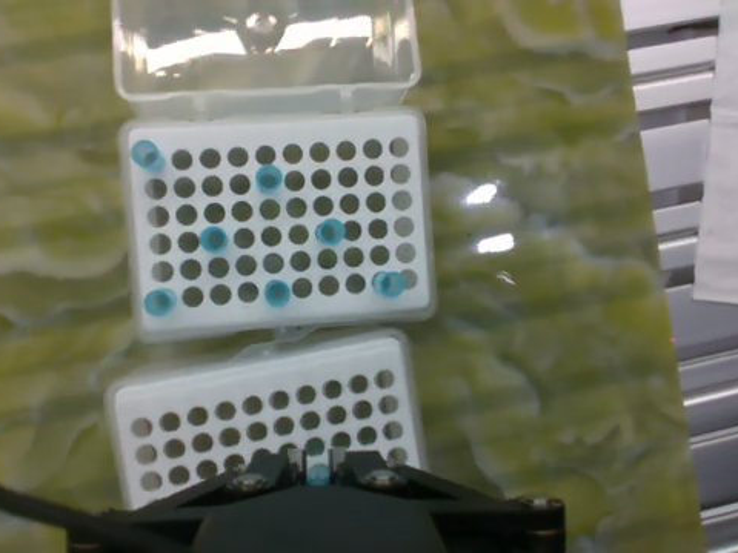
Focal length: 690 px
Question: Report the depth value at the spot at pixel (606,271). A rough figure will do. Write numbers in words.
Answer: fourteen inches

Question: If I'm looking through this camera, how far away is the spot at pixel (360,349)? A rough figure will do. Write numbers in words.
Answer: eleven inches

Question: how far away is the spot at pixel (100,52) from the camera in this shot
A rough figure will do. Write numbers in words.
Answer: twelve inches

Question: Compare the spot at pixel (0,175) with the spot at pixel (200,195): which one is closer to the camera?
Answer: the spot at pixel (200,195)

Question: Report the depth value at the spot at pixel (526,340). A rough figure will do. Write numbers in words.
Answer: thirteen inches

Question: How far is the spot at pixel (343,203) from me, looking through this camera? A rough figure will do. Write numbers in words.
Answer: eleven inches

